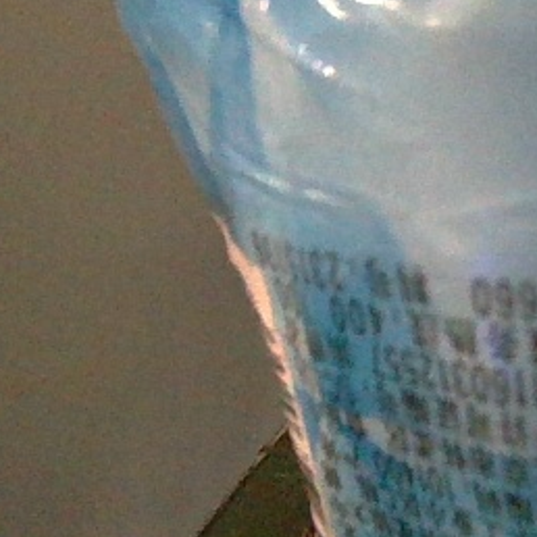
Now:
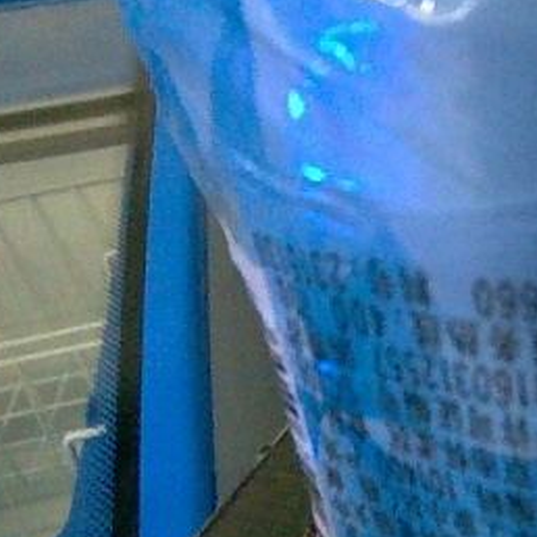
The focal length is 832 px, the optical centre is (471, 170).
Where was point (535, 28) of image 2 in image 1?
moved
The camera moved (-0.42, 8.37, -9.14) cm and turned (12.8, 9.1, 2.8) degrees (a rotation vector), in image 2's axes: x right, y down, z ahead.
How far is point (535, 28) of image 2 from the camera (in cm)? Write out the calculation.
Same point in image 1: it moved, so can't triangulate
Depth by eye: about 10.3 cm
